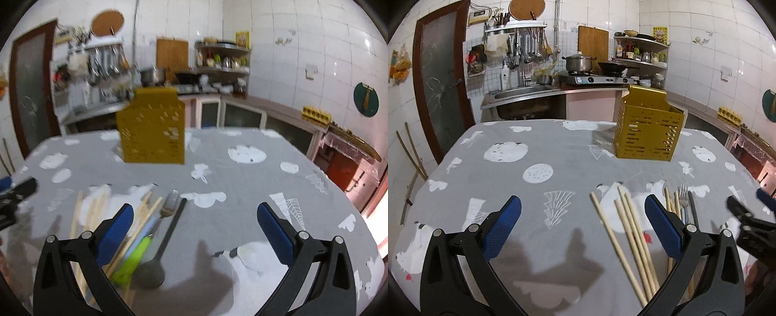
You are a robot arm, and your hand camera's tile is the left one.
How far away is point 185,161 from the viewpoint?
1.149 feet

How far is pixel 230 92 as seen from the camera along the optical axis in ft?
5.672

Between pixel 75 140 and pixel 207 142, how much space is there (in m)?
0.492

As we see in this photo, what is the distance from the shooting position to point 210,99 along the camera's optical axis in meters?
1.421

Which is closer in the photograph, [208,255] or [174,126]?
[208,255]

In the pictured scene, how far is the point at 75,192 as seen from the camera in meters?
0.233

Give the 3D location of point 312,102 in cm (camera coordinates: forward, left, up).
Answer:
(113.4, -125.8, 61.0)

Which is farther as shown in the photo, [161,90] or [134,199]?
[161,90]

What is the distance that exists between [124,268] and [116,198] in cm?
13.9

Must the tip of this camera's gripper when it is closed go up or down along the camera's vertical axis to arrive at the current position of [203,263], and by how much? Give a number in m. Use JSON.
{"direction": "down", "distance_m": 0.092}

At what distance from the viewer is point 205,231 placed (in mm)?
197

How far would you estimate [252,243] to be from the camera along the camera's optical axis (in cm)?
17.6

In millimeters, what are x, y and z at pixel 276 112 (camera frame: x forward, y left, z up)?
(1051, -663, 380)

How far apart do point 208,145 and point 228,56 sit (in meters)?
1.855

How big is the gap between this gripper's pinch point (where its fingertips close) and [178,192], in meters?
0.140

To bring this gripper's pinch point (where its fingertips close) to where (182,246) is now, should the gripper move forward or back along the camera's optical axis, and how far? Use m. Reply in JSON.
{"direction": "forward", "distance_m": 0.045}

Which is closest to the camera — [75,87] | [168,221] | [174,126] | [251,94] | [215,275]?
[215,275]

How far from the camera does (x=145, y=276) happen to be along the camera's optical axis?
0.423 feet

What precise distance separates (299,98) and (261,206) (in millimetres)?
1751

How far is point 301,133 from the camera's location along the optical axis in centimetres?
94.2

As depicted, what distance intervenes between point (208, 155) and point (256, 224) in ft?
0.702

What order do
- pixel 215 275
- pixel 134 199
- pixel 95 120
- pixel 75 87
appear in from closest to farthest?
pixel 215 275 → pixel 134 199 → pixel 95 120 → pixel 75 87

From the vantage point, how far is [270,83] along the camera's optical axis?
57.85 inches

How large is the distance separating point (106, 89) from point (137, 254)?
5.131 ft

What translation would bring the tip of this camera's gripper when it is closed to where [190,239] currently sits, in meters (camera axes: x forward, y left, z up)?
(0.056, 0.007, -0.072)

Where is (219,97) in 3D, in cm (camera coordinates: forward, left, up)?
(147.2, -25.8, 64.7)

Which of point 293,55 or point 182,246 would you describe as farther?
point 293,55
